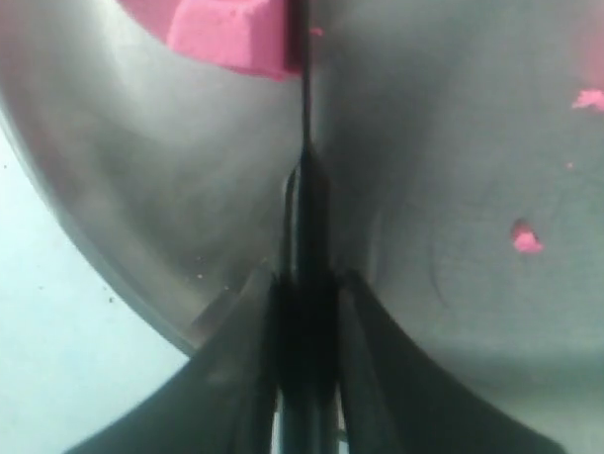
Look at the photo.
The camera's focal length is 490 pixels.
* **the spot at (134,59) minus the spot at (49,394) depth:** -5.4 centimeters
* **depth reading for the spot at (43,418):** 17.7 centimeters
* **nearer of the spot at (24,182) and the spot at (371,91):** the spot at (371,91)
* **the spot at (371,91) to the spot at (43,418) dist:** 15.9 centimeters
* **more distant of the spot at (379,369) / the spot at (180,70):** the spot at (180,70)
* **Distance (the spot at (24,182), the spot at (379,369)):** 12.6 centimeters
